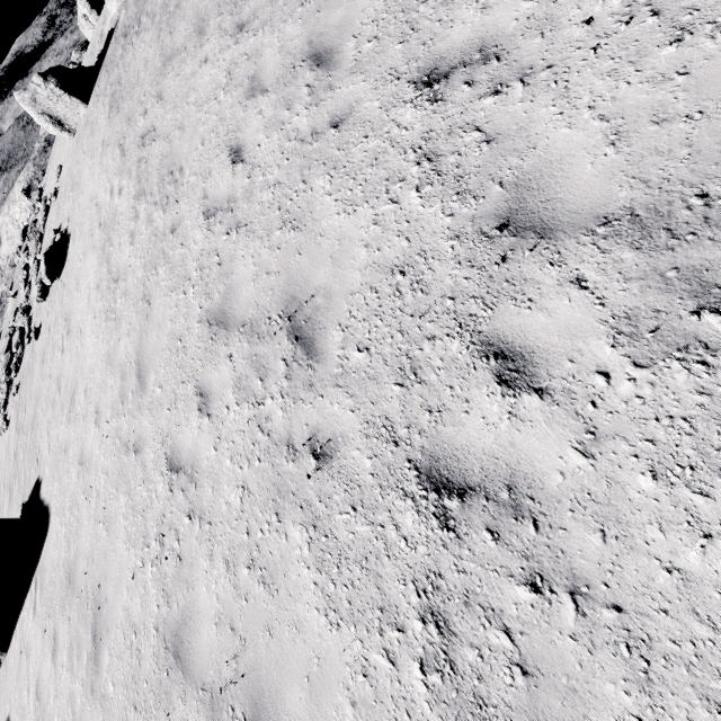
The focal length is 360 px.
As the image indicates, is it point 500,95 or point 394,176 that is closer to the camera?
point 500,95

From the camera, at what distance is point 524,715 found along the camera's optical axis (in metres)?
2.29

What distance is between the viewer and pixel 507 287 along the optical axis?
295 cm

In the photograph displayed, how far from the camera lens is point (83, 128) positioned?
16.3 meters

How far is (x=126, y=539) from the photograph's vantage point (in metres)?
5.64

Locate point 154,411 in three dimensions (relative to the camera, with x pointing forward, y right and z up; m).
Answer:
(5.96, -3.40, -0.85)

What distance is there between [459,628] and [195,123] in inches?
374

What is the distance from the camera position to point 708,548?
1995 millimetres

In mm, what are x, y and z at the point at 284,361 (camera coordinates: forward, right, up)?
(4309, -909, -7)

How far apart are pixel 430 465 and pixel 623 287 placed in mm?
1917

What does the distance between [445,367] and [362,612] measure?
2200 millimetres

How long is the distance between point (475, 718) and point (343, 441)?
7.20ft

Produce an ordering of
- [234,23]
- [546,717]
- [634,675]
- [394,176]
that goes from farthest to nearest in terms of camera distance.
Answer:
[234,23] → [394,176] → [546,717] → [634,675]

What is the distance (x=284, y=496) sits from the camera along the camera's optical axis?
3.85 m

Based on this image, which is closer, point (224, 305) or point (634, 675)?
point (634, 675)

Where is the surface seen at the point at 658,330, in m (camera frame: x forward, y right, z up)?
(2.33, 1.92, 0.19)

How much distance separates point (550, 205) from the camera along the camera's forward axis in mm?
2898

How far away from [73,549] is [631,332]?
31.0 ft

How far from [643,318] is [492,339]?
3.19 feet

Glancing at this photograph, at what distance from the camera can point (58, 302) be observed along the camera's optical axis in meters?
12.5

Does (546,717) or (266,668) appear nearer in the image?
(546,717)

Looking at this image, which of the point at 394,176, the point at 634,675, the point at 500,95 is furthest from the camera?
the point at 394,176

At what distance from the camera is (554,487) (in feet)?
8.09
